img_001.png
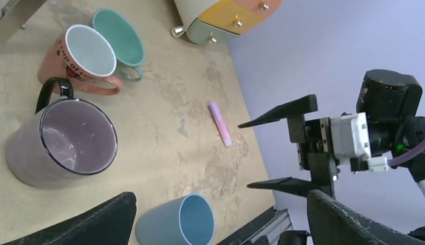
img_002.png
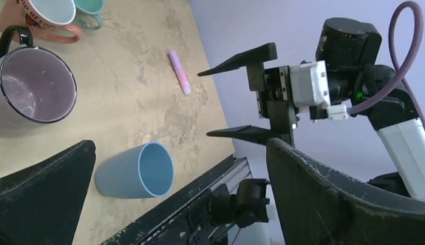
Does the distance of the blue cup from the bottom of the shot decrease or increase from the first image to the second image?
increase

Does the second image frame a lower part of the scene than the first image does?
yes

